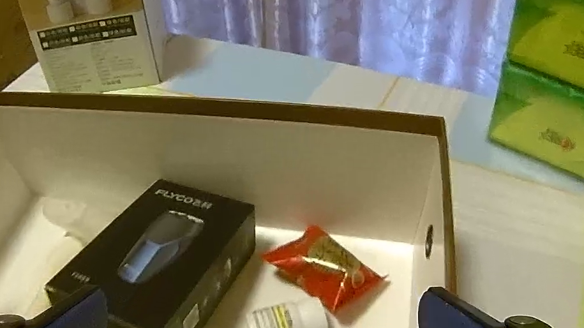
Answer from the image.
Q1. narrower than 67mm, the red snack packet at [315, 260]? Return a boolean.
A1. True

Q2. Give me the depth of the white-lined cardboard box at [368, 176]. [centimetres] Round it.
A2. Approx. 30cm.

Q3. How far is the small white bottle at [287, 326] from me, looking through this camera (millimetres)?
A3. Approx. 275mm.

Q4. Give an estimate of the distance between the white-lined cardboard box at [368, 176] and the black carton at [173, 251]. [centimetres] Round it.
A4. Approx. 13cm.

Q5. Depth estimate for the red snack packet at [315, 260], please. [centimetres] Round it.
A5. Approx. 30cm.

